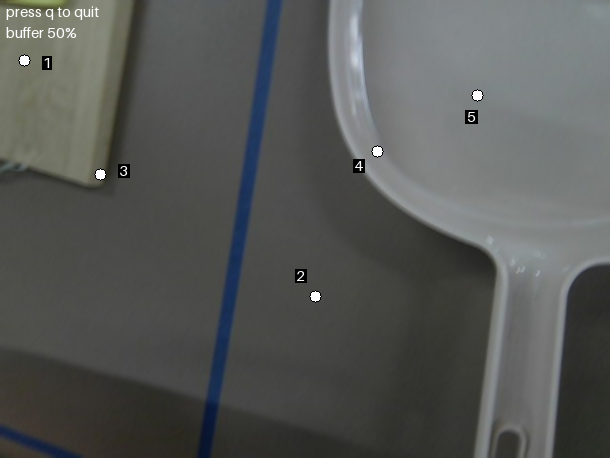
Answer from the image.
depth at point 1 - 32.2 cm.
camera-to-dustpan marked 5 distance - 26.1 cm.
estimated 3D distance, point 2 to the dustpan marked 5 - 16.0 cm.
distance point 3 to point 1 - 10.1 cm.
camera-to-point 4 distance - 27.4 cm.
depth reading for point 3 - 32.0 cm.
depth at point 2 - 29.9 cm.
